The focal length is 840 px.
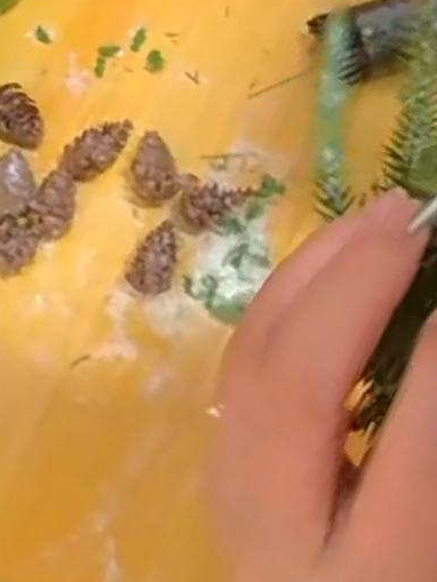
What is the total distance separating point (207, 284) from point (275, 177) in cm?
6.4

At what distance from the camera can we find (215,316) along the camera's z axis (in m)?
0.413

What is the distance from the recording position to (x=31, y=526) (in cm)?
41.9

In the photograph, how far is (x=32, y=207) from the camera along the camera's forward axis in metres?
0.423

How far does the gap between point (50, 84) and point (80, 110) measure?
0.90 inches

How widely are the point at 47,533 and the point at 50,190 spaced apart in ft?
0.534

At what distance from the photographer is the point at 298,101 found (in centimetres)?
42.6

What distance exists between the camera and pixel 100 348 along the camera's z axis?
1.390 ft

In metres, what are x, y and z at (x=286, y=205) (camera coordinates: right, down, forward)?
(0.034, -0.043, 0.418)

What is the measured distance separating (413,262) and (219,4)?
320 mm

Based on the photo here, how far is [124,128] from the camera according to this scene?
0.423 metres

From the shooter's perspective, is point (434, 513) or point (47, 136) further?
point (47, 136)

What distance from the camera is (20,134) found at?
1.413 feet

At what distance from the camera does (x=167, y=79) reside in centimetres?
44.1

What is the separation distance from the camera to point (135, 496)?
16.28 inches

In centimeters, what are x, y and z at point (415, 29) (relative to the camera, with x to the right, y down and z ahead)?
(9.7, -12.9, 40.0)

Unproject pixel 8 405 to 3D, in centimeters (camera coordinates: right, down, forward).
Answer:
(-10.2, 5.4, 42.7)

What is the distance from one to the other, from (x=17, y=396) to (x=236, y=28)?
221 millimetres

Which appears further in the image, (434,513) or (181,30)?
(181,30)

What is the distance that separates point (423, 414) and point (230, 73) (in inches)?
12.77

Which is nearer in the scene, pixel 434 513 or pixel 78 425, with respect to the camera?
pixel 434 513
